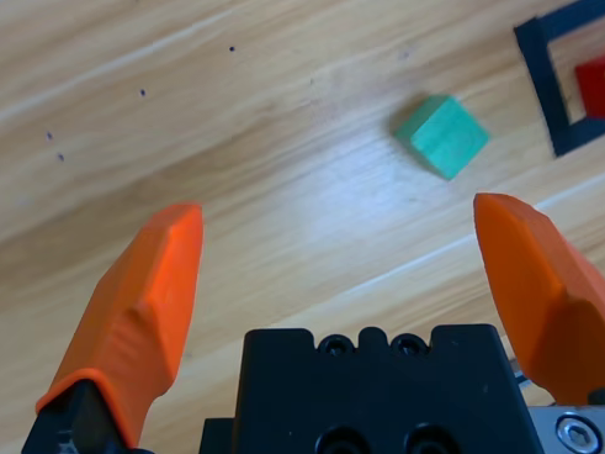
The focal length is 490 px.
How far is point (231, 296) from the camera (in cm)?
35.9
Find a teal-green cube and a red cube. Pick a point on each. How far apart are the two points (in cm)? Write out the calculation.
Teal-green cube: pixel (440, 135), depth ≈ 31.2 cm
Red cube: pixel (590, 74), depth ≈ 33.8 cm
Difference in the image plane ≈ 12.3 cm
Depth difference = 33.8 - 31.2 = 2.6 cm
Straight-line distance = √(difference in the image plane² + depth difference²) = √(12.3² + 2.6²) = 12.6 cm
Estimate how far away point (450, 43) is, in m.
0.343
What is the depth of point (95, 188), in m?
0.336
